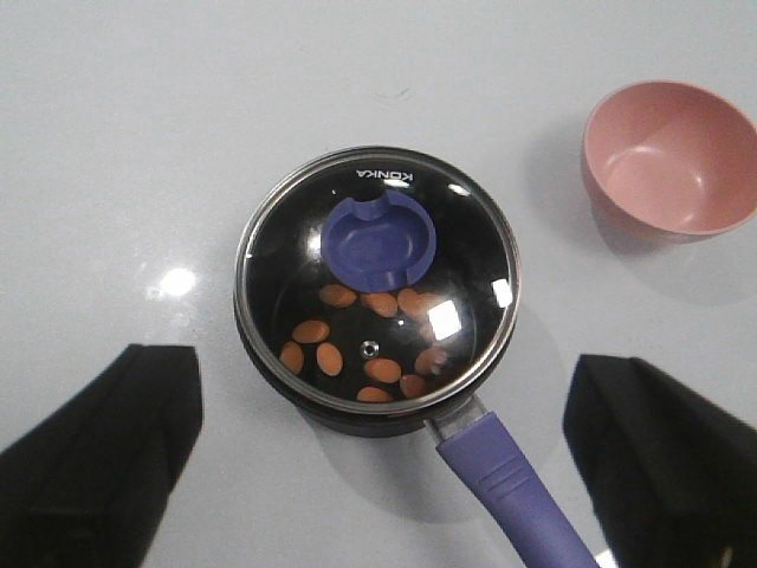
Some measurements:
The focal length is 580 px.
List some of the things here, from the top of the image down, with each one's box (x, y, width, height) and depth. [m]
pink bowl: [582, 80, 175, 161], 0.463 m
glass pot lid: [234, 147, 285, 268], 0.288 m
brown almond: [292, 320, 38, 23], 0.392 m
brown almond: [279, 341, 25, 33], 0.386 m
brown almond: [316, 342, 27, 34], 0.385 m
brown almond: [415, 347, 33, 28], 0.372 m
brown almond: [364, 357, 38, 26], 0.379 m
brown almond: [400, 374, 28, 25], 0.372 m

